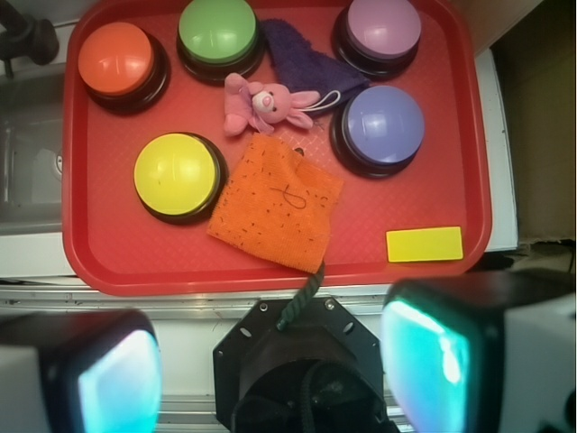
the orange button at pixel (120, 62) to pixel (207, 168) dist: 0.122m.
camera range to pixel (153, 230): 0.277m.
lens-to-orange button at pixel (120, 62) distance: 0.248m.
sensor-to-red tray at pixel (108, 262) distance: 0.274m.
